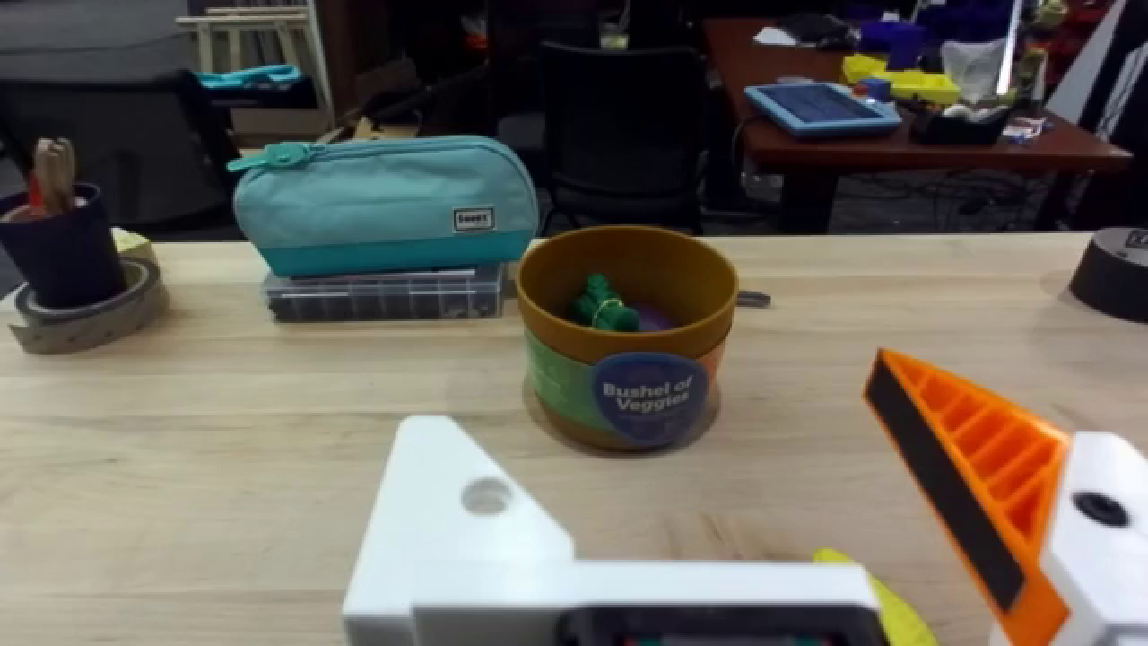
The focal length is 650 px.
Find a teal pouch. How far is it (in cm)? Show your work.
Pixel: (356, 207)
Edges: (235, 211), (534, 201)
Size in pixels = sqrt((534 - 235)^2 + (211 - 201)^2) = 299 px
Real size: about 23.2 cm
Depth = focal length * real size / size in pixels = 650 * 23.2 / 299 = 50.4 cm
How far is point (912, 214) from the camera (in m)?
2.72
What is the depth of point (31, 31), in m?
3.29
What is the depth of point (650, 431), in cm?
39.0
